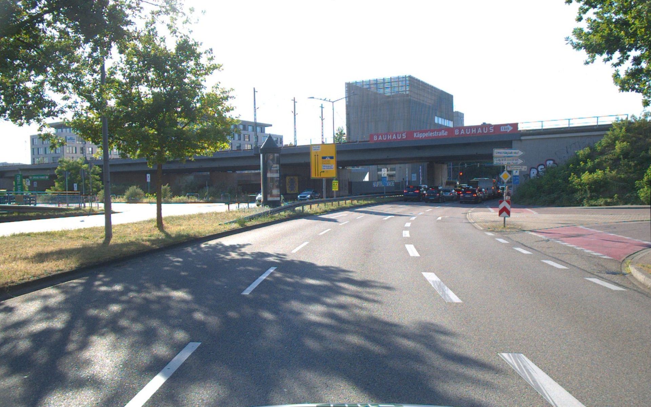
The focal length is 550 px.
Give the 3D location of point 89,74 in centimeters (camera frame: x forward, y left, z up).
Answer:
(1256, 553, 275)

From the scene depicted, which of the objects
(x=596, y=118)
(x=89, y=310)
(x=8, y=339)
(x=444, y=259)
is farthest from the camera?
(x=596, y=118)

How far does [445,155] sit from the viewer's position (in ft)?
210

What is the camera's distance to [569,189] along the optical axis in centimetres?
4626

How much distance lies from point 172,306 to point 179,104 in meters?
14.3

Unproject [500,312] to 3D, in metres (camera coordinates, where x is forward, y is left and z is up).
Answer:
(7.66, -2.37, -1.50)

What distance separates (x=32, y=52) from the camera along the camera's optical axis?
506 inches

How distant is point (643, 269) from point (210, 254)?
32.7 ft

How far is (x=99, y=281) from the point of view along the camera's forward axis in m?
9.51

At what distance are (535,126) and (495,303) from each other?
5225 centimetres

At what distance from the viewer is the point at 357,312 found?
7.54 meters

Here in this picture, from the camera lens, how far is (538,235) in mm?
21431

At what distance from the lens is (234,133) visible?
21041 mm

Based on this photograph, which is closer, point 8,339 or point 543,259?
point 8,339

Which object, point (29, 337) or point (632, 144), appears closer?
point (29, 337)

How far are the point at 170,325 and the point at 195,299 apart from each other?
1563 mm

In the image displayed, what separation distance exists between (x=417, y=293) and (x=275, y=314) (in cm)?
285

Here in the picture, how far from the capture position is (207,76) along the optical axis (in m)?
21.2

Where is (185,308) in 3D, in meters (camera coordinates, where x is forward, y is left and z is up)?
(7.51, 1.99, -1.42)

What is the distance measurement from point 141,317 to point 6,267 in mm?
4523

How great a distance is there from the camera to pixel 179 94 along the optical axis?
19.6m

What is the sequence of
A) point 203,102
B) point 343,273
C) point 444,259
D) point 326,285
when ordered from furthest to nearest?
point 203,102 > point 444,259 > point 343,273 > point 326,285

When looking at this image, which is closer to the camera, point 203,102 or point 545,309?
point 545,309
